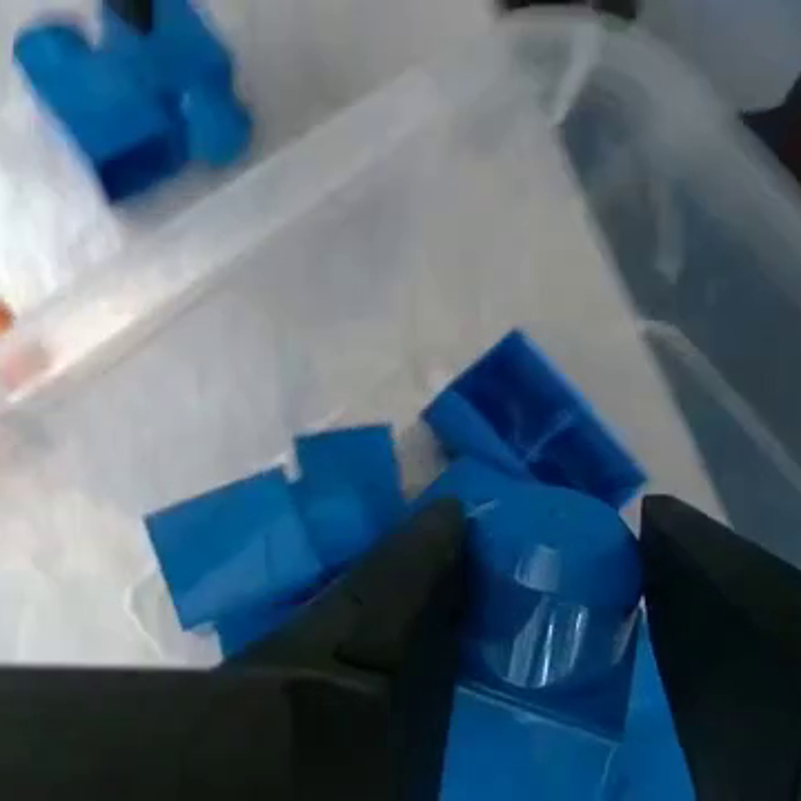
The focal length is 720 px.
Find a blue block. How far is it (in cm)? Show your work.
Location: (139, 92)
Edge pixels: (58, 119), (229, 62)
Size in the image = √((229 - 58)² + (119 - 62)²) = 180 px
Real size ≈ 5.9 cm
Distance = focal length × real size / size in the image = 720 × 5.9 / 180 = 23.6 cm
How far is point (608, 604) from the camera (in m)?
0.093
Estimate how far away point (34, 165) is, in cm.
25.6
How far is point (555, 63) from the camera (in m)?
0.326
